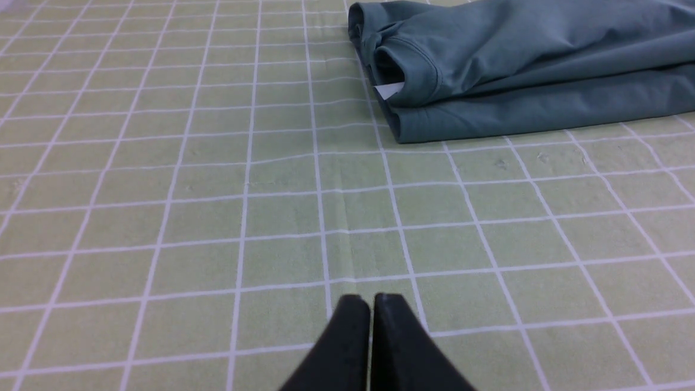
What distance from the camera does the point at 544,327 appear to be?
0.277 meters

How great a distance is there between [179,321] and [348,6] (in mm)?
458

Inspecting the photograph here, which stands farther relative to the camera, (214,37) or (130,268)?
(214,37)

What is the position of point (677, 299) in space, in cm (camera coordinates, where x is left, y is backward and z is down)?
(-17.9, -29.0, 5.7)

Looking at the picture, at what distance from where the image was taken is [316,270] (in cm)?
30.8

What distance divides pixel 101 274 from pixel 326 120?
0.203 meters

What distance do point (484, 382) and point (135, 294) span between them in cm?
18.7

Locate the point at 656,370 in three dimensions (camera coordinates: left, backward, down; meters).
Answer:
(-0.149, -0.258, 0.084)

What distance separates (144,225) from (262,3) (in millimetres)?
386

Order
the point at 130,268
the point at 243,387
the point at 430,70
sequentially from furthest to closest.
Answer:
1. the point at 430,70
2. the point at 130,268
3. the point at 243,387

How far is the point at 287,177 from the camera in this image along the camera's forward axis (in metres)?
0.375

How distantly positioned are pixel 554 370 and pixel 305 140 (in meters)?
0.237

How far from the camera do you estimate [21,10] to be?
61.4 cm

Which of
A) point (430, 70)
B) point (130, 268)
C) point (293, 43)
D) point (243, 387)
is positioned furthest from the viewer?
point (293, 43)

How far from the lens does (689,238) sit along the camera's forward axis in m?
0.327

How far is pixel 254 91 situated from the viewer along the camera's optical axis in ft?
1.547

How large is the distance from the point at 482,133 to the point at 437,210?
0.309 ft

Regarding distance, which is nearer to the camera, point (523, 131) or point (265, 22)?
point (523, 131)

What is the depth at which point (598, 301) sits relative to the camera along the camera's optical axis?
290mm

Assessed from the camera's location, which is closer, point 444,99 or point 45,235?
point 45,235

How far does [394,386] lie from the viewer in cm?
8.2

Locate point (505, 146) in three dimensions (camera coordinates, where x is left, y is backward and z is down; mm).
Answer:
(-119, -404, -37)

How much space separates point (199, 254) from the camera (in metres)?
0.318
